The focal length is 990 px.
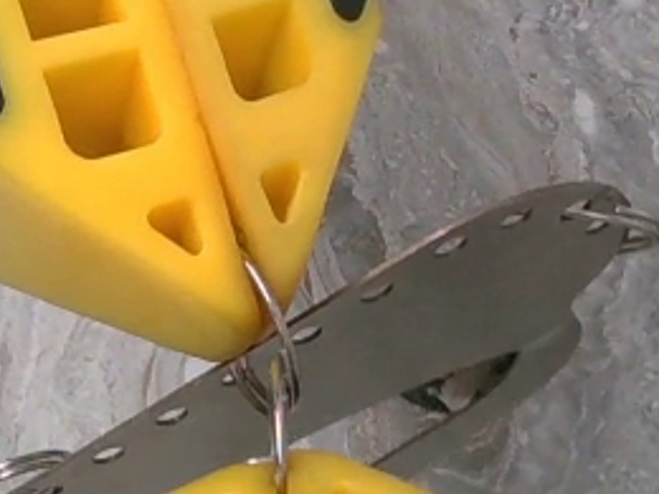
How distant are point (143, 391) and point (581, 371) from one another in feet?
0.604

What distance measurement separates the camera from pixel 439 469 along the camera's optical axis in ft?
1.296

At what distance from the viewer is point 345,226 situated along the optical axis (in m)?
0.455

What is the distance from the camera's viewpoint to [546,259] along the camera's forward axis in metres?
0.134

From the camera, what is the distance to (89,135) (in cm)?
10.9

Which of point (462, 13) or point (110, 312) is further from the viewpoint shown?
point (462, 13)

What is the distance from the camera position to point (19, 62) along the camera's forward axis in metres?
0.095

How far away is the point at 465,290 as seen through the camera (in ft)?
0.426

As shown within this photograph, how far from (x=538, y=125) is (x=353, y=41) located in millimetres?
420

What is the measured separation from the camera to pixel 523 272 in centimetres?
13.3

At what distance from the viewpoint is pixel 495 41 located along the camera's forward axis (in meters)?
0.548

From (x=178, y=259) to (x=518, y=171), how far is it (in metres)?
0.409

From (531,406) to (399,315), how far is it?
0.307 metres

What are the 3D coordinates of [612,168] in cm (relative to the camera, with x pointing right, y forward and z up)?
(14.2, 50.7, 4.1)

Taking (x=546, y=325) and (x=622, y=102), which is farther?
(x=622, y=102)

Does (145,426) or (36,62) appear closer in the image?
(36,62)

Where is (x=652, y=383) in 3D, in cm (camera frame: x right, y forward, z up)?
(13.6, 43.6, -5.7)
